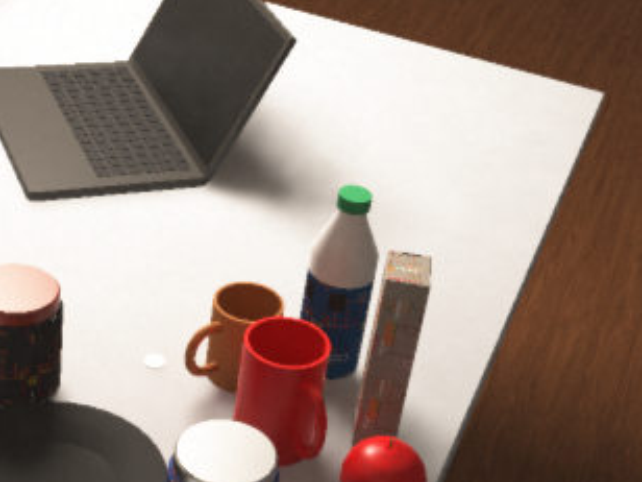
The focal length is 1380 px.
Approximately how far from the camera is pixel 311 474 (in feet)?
3.890

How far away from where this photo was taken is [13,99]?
1.663 m

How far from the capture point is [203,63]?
1.645m

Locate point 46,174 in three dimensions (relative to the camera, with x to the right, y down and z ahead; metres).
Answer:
(-0.304, -0.074, 1.526)

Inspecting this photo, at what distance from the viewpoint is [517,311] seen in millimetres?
2620

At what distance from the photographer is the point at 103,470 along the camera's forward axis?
1146mm

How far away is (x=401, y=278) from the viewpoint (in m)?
1.118

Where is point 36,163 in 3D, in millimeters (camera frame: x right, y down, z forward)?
(-319, -86, 1542)

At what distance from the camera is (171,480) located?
1.012m

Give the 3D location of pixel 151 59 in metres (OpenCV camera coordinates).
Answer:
(-0.215, -0.228, 1.748)

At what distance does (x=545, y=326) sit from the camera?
102.02 inches

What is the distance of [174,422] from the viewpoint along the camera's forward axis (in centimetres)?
121.8

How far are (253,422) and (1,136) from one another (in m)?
0.588
